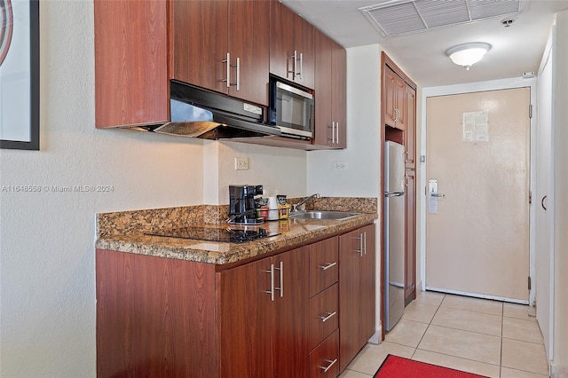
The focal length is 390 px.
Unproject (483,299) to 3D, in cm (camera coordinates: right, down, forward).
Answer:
(199, 111, 389)

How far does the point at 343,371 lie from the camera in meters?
2.37

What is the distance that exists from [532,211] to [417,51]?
1.94m

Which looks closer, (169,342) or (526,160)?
(169,342)

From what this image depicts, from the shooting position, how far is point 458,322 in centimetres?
324

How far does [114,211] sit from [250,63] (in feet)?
3.17

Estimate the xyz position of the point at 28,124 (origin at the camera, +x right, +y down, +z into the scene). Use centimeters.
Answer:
(-94, -24, 143)

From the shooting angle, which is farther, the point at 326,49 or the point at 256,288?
the point at 326,49

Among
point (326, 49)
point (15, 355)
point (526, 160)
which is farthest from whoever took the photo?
point (526, 160)

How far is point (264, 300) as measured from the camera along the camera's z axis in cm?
157

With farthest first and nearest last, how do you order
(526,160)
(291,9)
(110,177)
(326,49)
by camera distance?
(526,160)
(326,49)
(291,9)
(110,177)

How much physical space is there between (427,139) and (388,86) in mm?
1308

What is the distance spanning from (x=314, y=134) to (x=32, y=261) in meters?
1.73

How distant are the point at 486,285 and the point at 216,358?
11.3ft

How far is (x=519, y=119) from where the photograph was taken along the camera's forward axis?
12.3 feet

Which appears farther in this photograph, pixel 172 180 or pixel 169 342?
pixel 172 180

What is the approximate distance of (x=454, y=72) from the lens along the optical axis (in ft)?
11.6

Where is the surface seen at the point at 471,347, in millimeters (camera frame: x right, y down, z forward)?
(1332, 1124, 2758)

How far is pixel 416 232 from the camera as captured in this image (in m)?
4.01

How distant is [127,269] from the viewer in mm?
1560

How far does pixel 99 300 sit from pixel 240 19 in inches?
56.5

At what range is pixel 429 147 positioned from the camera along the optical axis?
4.16 meters

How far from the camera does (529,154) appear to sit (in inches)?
146
